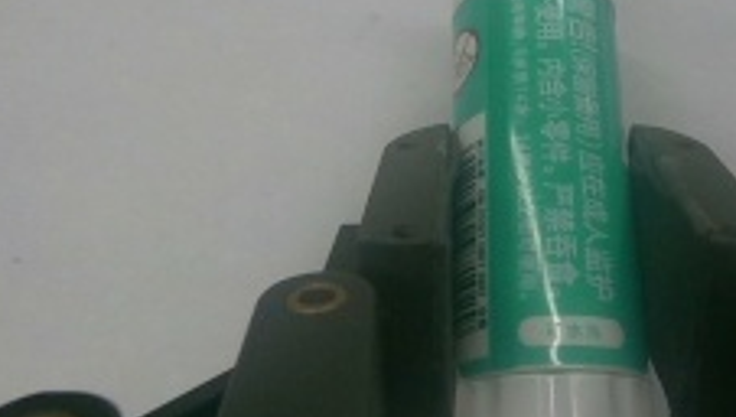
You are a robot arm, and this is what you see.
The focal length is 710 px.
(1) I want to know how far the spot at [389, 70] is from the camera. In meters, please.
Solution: ~0.148 m
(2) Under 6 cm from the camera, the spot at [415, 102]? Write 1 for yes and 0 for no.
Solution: 0
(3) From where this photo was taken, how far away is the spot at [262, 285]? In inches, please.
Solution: ~5.2 in
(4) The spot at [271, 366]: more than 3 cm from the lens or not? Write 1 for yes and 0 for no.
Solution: 1
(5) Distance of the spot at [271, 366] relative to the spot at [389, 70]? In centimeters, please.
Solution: ~9.3 cm
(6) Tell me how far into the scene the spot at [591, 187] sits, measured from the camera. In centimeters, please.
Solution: ~9.1 cm
